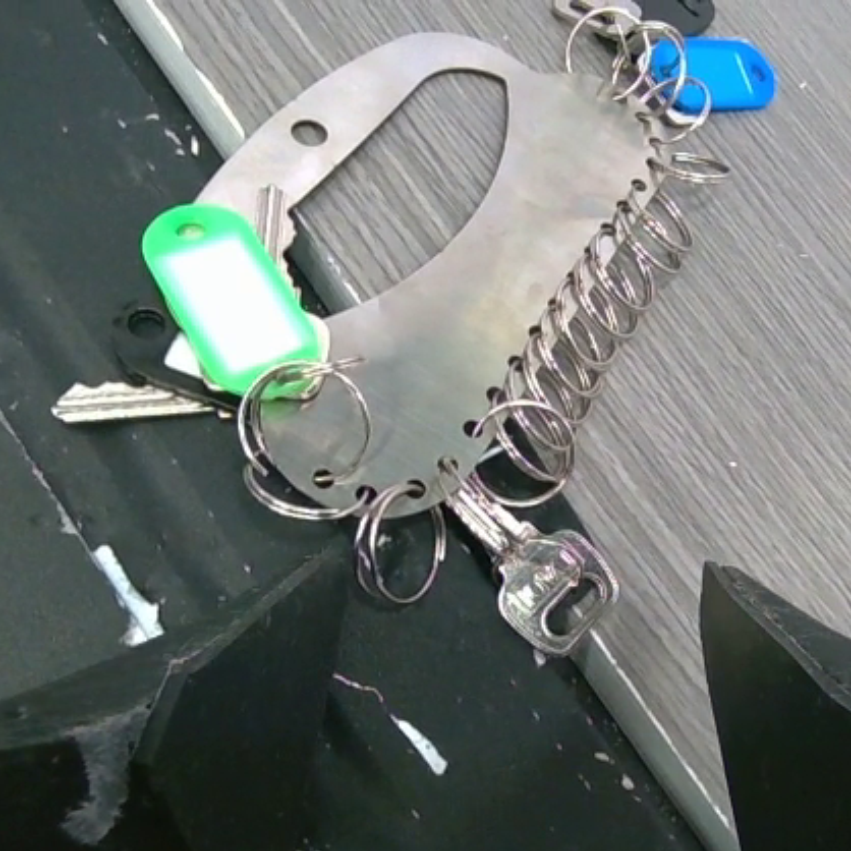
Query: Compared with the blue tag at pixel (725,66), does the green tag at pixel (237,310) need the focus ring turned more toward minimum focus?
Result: yes
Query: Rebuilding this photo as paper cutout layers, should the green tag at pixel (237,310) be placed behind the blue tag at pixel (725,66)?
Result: no
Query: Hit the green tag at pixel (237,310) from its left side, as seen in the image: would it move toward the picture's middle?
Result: yes
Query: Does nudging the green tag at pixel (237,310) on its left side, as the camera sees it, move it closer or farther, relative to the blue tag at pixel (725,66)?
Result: closer
